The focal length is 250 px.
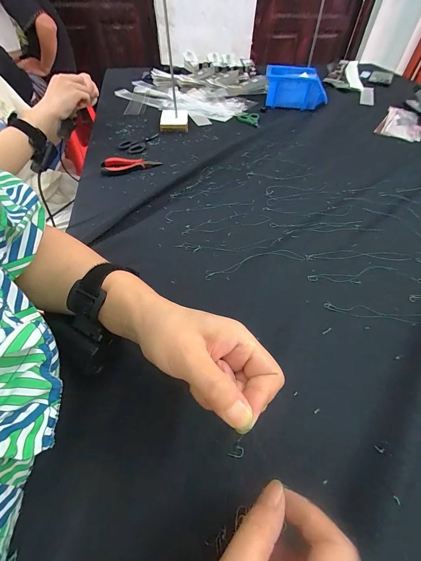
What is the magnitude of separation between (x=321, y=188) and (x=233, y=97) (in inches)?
20.61

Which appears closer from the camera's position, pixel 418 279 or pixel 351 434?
pixel 351 434

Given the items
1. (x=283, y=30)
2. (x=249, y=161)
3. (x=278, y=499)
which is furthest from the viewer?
(x=283, y=30)

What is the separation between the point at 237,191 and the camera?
471 millimetres

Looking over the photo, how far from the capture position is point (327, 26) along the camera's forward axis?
5.602ft

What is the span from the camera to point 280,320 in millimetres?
304

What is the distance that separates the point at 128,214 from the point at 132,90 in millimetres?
667

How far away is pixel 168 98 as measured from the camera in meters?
0.76

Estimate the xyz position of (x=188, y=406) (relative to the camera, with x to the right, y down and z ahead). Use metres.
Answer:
(-0.022, 0.126, 0.250)

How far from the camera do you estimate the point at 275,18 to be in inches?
61.38

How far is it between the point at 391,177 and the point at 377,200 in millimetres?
110

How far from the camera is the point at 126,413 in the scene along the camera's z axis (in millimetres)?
248

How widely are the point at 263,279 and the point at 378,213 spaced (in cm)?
26.7

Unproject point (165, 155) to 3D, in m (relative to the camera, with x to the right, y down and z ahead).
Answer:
(-0.101, -0.282, 0.561)

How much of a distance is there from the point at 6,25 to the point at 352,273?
2.18 m

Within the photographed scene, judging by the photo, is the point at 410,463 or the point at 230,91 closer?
the point at 410,463

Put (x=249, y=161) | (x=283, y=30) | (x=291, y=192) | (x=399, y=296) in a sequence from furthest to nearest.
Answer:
(x=283, y=30)
(x=249, y=161)
(x=291, y=192)
(x=399, y=296)

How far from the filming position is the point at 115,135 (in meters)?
0.62

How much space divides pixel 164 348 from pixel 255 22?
2.26 metres

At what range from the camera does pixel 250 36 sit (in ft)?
5.57

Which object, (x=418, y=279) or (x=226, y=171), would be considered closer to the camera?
(x=418, y=279)

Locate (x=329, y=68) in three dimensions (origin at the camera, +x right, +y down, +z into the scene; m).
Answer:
(0.479, -0.856, 1.006)

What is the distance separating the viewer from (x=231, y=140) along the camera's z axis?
1.957ft
